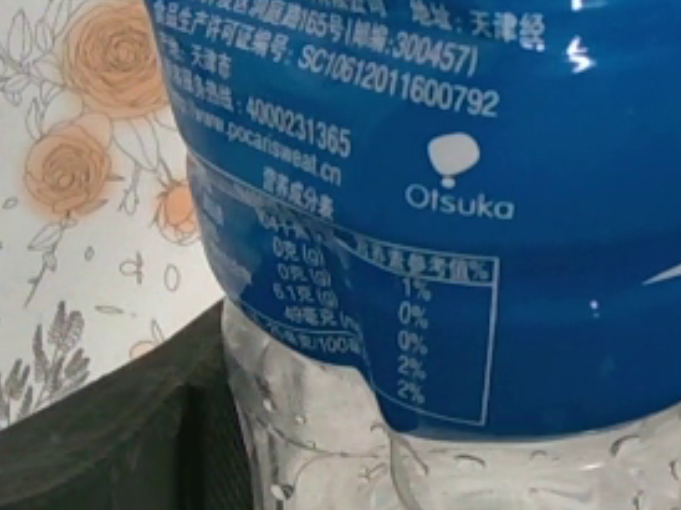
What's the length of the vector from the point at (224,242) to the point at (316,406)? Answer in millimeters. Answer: Approx. 18mm.
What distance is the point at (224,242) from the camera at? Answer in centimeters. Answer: Approx. 8.9cm.
